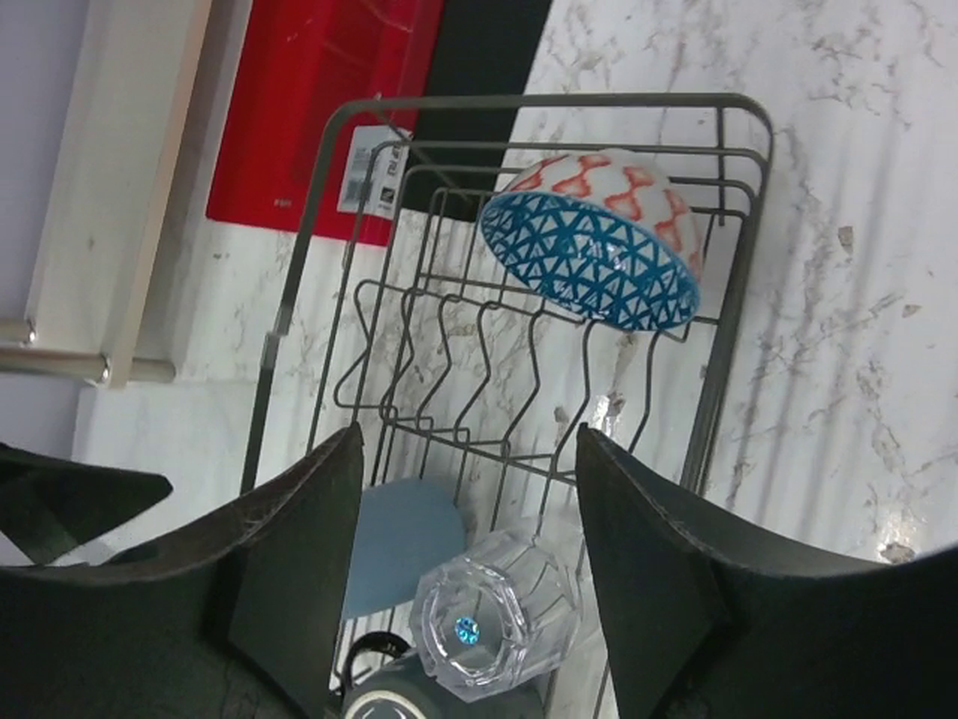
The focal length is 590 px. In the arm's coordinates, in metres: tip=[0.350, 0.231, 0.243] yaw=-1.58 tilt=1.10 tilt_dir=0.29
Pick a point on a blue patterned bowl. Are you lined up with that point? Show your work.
Blue patterned bowl: at (593, 231)
Spot straight below the gripper: (665, 447)
Gap right in the picture ≈ -0.025 m
Gap up in the picture ≈ 0.124 m
Picture right, in the arm's axes = (cos(yaw), sin(yaw)) = (cos(-1.58), sin(-1.58)) = (-0.009, -1.000)
Picture up, in the arm's axes = (-sin(yaw), cos(yaw)) = (1.000, -0.009)
Move = gap right × picture right + gap up × picture up = -0.025 × (-0.009, -1.000) + 0.124 × (1.000, -0.009) = (0.124, 0.024) m
Target = tip + move = (0.350, 0.231) + (0.124, 0.024) = (0.474, 0.255) m
Distance to move = √(0.124² + 0.024²) = 0.126 m
Lined up (within 0.02 m)? 0.126 ≥ 0.02, so no
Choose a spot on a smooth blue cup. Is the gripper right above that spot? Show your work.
Smooth blue cup: at (410, 531)
Spot straight below the gripper: (665, 447)
Gap right in the picture ≈ -0.139 m
Gap up in the picture ≈ -0.050 m
Picture right, in the arm's axes = (cos(yaw), sin(yaw)) = (cos(-1.58), sin(-1.58)) = (-0.009, -1.000)
Picture up, in the arm's axes = (-sin(yaw), cos(yaw)) = (1.000, -0.009)
Move = gap right × picture right + gap up × picture up = -0.139 × (-0.009, -1.000) + (-0.050) × (1.000, -0.009) = (-0.049, 0.139) m
Target = tip + move = (0.350, 0.231) + (-0.049, 0.139) = (0.301, 0.370) m
Distance to move = √((-0.049)² + 0.139²) = 0.147 m
Lined up (within 0.02 m)? 0.147 ≥ 0.02, so no
